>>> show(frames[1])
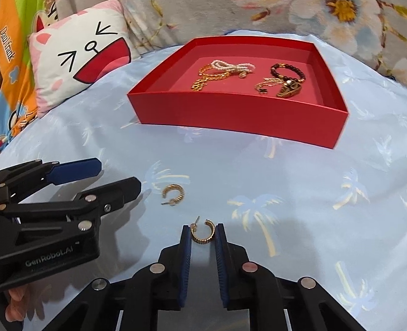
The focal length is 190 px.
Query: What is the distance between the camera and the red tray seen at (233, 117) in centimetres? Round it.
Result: Approximately 19 cm.
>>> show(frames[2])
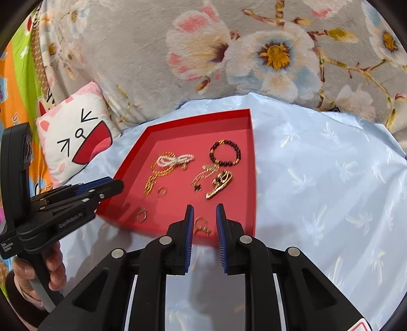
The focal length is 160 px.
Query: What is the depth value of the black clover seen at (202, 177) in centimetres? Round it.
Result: Approximately 26 cm.
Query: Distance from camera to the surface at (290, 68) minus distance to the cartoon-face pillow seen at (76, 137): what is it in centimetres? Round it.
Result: Approximately -18 cm.
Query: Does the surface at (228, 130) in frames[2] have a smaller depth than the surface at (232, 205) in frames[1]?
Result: No.
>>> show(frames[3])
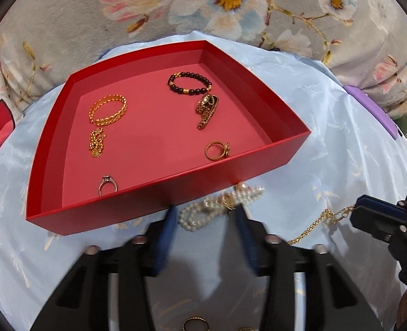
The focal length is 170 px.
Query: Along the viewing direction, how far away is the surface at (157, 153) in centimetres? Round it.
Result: Approximately 16 cm.
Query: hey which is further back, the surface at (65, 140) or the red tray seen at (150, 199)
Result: The surface at (65, 140).
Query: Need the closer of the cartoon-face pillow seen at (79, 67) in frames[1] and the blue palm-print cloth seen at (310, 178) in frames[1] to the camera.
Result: The blue palm-print cloth.
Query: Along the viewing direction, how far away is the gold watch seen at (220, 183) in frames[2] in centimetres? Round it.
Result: Approximately 23 cm.
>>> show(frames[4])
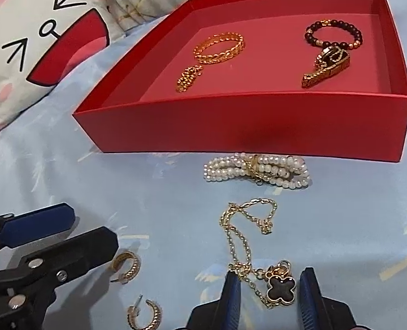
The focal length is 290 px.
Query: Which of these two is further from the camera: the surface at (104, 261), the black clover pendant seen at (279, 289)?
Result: The surface at (104, 261).
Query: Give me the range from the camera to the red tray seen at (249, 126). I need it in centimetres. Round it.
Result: Approximately 17 cm.
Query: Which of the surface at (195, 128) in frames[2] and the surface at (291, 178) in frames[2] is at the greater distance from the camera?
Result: The surface at (195, 128) in frames[2].
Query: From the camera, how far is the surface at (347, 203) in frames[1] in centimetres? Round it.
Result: Approximately 12 cm.
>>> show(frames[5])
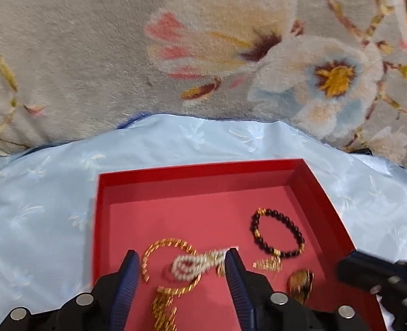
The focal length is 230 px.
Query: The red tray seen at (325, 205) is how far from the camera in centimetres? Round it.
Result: Approximately 24 cm.
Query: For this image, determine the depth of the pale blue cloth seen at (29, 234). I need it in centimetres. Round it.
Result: Approximately 21 cm.
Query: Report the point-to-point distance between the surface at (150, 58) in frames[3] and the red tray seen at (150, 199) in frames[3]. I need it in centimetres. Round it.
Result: Approximately 24 cm.
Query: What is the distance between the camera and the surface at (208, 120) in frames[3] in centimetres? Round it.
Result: Approximately 18 cm.
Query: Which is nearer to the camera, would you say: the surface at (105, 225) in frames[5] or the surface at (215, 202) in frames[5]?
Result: The surface at (105, 225) in frames[5].
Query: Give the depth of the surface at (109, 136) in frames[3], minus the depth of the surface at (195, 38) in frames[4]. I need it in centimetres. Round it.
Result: -20 cm.
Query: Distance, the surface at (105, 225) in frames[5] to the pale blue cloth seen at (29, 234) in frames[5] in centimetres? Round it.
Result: Approximately 11 cm.
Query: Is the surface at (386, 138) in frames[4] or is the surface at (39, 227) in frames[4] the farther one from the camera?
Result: The surface at (39, 227) in frames[4].
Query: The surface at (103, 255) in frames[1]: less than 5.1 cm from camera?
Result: No.
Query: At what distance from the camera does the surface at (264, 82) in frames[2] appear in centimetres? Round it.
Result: Approximately 30 cm.
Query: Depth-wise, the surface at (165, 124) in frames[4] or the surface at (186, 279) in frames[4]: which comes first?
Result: The surface at (186, 279) in frames[4].
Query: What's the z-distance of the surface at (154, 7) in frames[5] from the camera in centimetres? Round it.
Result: Approximately 22 cm.
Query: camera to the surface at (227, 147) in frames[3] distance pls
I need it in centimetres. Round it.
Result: Approximately 16 cm.
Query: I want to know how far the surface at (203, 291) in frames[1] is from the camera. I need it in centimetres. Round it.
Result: Approximately 10 cm.
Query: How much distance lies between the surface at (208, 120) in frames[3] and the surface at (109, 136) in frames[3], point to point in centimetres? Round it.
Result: Approximately 12 cm.
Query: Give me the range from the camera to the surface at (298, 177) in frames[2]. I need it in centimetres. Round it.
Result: Approximately 21 cm.
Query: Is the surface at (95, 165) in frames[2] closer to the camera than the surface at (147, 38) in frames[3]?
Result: No.
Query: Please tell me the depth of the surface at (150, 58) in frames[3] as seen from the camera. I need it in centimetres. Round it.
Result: Approximately 23 cm.
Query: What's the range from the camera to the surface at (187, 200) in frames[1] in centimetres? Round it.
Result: Approximately 15 cm.
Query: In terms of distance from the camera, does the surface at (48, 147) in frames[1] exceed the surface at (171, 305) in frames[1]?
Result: Yes.
